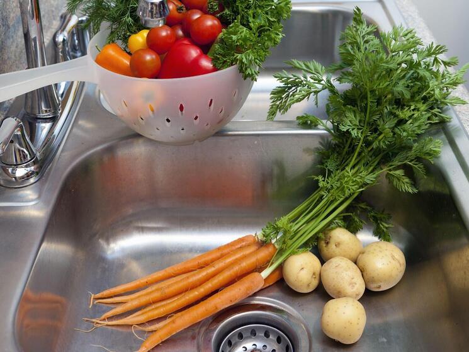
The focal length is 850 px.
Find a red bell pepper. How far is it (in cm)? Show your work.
Position in the image: (186, 61)
Endpoints: (161, 64), (211, 58)
Size in the image = sqrt((211 - 161)^2 + (64 - 58)^2) = 50 px
Physical size ≈ 5.1 cm
Distance = focal length * physical size / size in the image = 850 * 5.1 / 50 = 86.7 cm
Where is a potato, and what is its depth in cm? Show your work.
Position in the image: (381, 265)
Endpoints: (378, 290), (384, 242)
Size in the image = sqrt((384 - 378)^2 + (290 - 242)^2) = 48 px
Physical size ≈ 5.4 cm
Distance = focal length * physical size / size in the image = 850 * 5.4 / 48 = 95.6 cm
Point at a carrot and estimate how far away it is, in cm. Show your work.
Position in the image: (203, 288)
Endpoints: (94, 322), (276, 251)
Size in the image = sqrt((276 - 94)^2 + (322 - 251)^2) = 195 px
Physical size ≈ 21.8 cm
Distance = focal length * physical size / size in the image = 850 * 21.8 / 195 = 95.0 cm
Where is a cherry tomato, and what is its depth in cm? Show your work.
Position in the image: (205, 29)
Endpoints: (193, 39), (218, 19)
Size in the image = sqrt((218 - 193)^2 + (39 - 19)^2) = 32 px
Physical size ≈ 3.3 cm
Distance = focal length * physical size / size in the image = 850 * 3.3 / 32 = 87.7 cm
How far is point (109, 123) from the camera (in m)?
1.03
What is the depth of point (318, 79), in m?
0.97
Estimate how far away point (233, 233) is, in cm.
106.5
